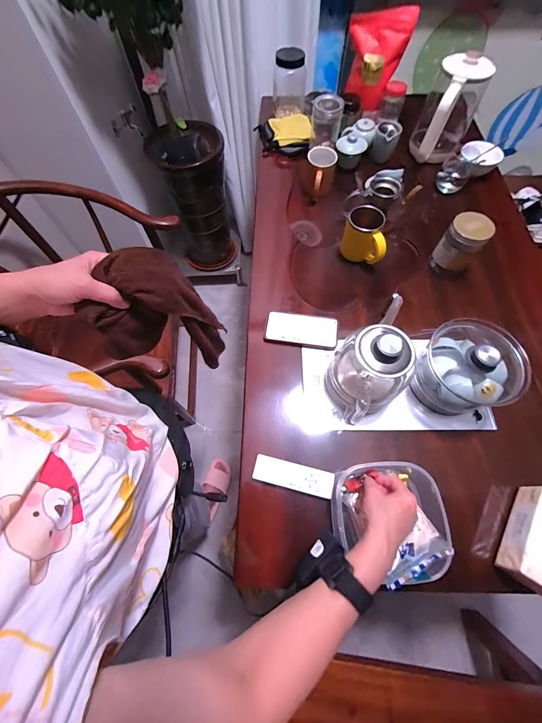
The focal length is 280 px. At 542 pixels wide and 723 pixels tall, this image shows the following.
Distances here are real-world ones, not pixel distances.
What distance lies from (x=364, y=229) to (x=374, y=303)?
17.1 centimetres

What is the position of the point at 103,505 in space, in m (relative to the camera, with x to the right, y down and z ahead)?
(-0.136, 0.117, 0.228)

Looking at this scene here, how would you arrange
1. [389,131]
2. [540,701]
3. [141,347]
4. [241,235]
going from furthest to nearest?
[241,235] → [389,131] → [540,701] → [141,347]

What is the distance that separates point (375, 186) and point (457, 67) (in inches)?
13.92

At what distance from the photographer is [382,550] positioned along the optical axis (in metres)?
0.342

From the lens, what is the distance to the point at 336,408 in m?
0.572

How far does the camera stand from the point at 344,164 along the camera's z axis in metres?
0.877

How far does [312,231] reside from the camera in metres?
0.804

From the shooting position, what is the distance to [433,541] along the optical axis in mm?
409

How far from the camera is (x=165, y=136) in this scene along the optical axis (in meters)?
1.089

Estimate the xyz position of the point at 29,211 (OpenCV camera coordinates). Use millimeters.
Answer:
(-976, -606, 1130)

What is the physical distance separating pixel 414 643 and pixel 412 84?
2200 mm

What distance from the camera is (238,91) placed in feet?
3.557

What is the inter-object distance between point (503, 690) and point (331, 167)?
4.299ft

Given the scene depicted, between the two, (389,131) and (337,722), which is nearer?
(337,722)

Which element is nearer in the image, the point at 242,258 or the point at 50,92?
the point at 50,92

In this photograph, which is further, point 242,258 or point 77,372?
point 242,258

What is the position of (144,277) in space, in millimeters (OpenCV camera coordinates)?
(-150, -101, 333)

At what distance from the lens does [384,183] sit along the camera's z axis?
723mm

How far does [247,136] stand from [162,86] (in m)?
0.444

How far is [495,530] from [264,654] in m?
0.460

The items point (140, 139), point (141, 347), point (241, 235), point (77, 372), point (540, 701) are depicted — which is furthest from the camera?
point (241, 235)

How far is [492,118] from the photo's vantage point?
131.3cm
